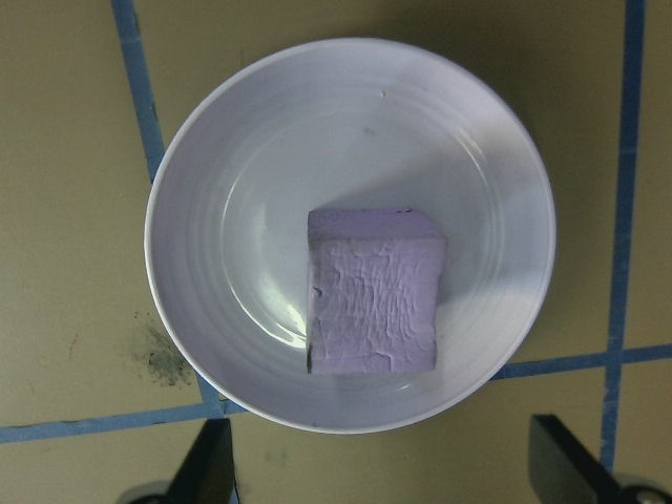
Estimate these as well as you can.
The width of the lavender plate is 19.5 centimeters.
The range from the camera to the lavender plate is 25.2 centimeters.
